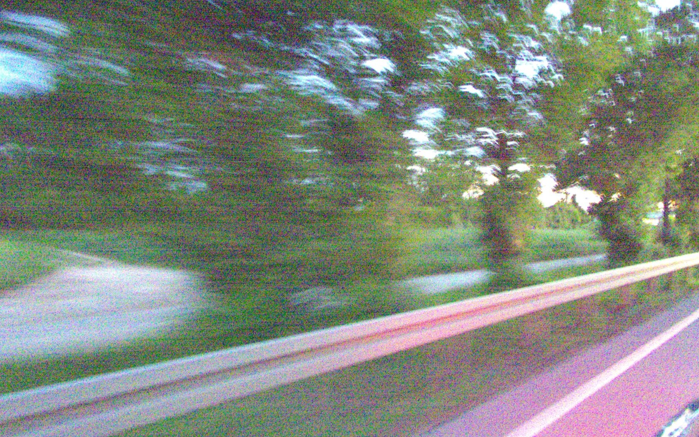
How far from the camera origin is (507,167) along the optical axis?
1143 centimetres

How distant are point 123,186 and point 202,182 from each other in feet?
3.31

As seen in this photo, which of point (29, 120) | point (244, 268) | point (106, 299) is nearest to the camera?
point (29, 120)

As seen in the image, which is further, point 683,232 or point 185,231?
point 683,232

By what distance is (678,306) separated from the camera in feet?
25.4

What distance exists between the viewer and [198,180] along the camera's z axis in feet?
17.0

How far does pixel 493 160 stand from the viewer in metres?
10.9

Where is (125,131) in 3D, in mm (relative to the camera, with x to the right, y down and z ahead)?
(-2501, -928, 4595)

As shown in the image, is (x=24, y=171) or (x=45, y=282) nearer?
(x=24, y=171)

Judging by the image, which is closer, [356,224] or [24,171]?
[24,171]

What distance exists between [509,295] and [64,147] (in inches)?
374

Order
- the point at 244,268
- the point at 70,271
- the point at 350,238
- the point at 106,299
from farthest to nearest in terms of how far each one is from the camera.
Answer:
1. the point at 70,271
2. the point at 106,299
3. the point at 350,238
4. the point at 244,268

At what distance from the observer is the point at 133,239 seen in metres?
4.87

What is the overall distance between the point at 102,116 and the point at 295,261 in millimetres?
2913

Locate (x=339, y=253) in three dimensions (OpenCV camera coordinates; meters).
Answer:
(-0.16, 0.52, 6.50)

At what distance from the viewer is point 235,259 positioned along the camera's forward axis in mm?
6012

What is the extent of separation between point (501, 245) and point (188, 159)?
29.2ft

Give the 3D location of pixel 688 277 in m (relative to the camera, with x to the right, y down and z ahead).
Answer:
(9.93, 1.66, 12.42)

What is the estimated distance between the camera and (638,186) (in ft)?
50.0

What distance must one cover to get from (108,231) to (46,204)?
640 mm

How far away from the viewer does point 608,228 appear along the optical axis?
638 inches

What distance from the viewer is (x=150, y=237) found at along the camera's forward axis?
16.5ft

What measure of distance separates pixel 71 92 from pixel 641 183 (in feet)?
56.6
